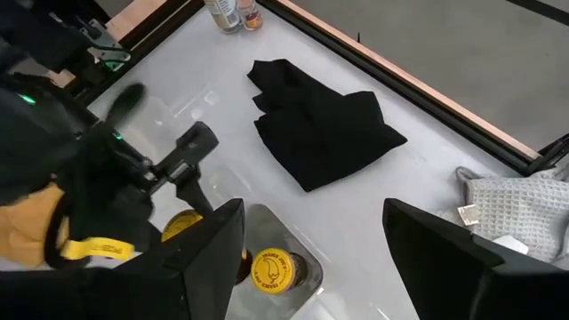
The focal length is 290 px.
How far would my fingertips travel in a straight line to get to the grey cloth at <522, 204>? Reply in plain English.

The gap from the gripper tips to the grey cloth at <522, 204> is around 15.4 in.

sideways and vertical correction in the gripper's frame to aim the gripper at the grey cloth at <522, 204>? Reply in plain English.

Aligning the claw with the grey cloth at <522, 204> in the gripper frame takes 11.4 in to the right and 4.9 in down.

